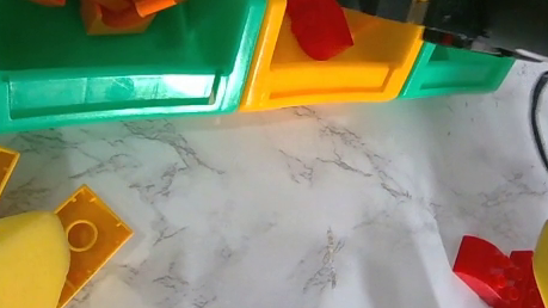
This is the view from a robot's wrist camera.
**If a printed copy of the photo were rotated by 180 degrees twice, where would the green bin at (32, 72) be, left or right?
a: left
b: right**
a

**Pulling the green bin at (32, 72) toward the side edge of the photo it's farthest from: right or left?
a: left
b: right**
b

